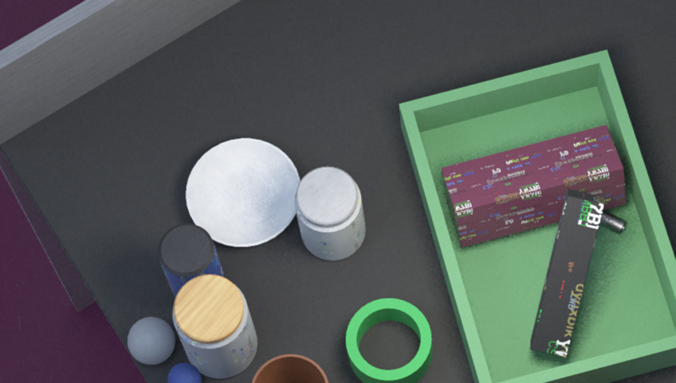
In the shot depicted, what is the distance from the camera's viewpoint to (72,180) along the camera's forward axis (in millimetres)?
2952

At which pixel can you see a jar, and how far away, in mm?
(330, 213), 2780 mm

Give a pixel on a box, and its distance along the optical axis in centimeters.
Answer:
(567, 273), 277.6 centimeters

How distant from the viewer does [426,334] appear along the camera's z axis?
2804 mm

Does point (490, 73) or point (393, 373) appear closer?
point (393, 373)

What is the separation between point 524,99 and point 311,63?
0.272 metres

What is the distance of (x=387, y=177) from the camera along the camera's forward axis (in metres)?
2.928

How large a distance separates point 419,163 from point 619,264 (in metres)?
0.270

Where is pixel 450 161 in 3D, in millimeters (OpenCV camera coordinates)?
(137, -37, 2927)

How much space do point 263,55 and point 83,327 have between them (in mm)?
755

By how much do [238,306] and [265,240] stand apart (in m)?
0.173

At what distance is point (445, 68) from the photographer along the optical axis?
2.974 m

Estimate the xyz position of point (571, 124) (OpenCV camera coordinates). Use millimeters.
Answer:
(287, -82, 2934)

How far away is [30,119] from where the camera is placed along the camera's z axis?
296.4 cm

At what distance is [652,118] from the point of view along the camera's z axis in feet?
9.627

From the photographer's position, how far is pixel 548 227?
289.0cm

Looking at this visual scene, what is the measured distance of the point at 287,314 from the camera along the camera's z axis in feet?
9.429
